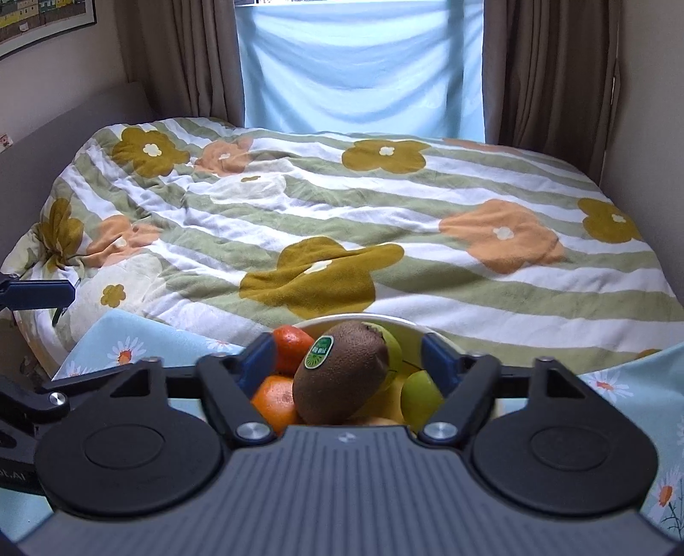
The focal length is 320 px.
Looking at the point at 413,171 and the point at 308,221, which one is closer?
the point at 308,221

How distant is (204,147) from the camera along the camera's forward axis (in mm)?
1108

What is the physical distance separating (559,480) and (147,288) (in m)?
0.73

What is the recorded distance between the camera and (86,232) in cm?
69.9

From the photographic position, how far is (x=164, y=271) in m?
0.63

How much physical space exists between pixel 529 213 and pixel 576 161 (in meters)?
0.67

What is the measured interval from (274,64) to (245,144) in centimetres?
51.1

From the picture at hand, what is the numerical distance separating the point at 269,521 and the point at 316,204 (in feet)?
2.56

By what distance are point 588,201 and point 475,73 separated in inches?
29.08

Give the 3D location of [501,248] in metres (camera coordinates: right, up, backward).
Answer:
(0.318, 0.031, -0.597)

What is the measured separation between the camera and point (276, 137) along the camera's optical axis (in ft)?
3.50

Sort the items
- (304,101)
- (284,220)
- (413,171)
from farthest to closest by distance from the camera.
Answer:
1. (304,101)
2. (413,171)
3. (284,220)

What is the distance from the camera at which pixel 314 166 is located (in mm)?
909

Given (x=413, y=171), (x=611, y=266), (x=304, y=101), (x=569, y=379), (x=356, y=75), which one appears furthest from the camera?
(x=304, y=101)

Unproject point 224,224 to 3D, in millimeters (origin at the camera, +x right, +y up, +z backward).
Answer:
(-302, 98, -752)

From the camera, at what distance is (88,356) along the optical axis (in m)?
0.25

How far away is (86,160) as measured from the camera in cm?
80.2

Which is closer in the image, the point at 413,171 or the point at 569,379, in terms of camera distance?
the point at 569,379

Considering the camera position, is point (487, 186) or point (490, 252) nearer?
point (490, 252)

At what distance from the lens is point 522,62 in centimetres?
88.2

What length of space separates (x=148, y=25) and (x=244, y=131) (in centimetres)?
80.1

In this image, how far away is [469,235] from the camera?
25.11 inches

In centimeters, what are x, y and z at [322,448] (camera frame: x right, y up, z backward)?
(-0.4, -3.5, -5.3)
